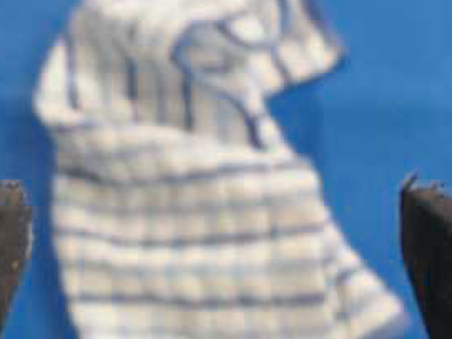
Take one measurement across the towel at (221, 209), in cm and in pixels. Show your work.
True size: about 11.0 cm
Edges: (55, 250), (321, 186)
Size in the image = sqrt((321 - 55)^2 + (250 - 186)^2) = 274 px
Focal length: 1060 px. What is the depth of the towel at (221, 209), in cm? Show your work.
Depth = focal length * true size / size in the image = 1060 * 11.0 / 274 = 42.6 cm
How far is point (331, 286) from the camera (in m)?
0.409
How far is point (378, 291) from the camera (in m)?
0.410
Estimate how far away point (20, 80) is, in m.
0.475
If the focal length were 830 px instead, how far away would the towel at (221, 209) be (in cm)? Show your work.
Depth = focal length * true size / size in the image = 830 * 11.0 / 274 = 33.3 cm
